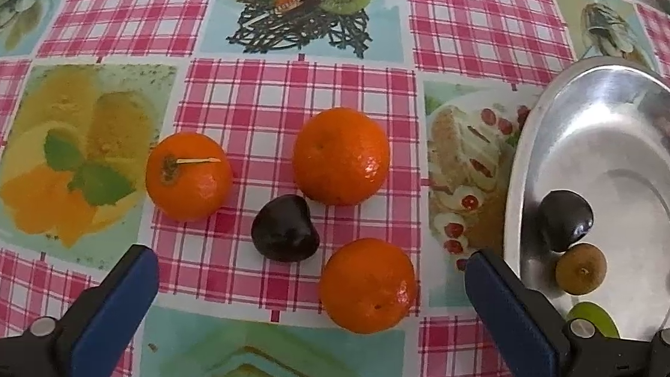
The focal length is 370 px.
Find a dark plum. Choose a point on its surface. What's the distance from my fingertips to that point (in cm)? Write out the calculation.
Where the fingertips would meet: pixel (308, 235), depth ~ 13.1 cm
Dark plum: pixel (285, 228), depth ~ 13.8 cm
Ahead = object depth - fingertip depth = 13.8 - 13.1 = 0.7 cm
Right of the fingertips ~ -0.9 cm
Down from the fingertips ~ -0.1 cm
Total distance = sqrt(ahead**2 + right**2 + down**2) = sqrt(0.7**2 + (-0.9)**2 + (-0.1)**2) = 1.1 cm
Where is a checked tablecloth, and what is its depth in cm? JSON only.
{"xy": [146, 5], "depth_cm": 21.3}
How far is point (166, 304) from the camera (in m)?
0.140
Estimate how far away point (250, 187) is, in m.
0.164
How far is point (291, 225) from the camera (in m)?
0.138
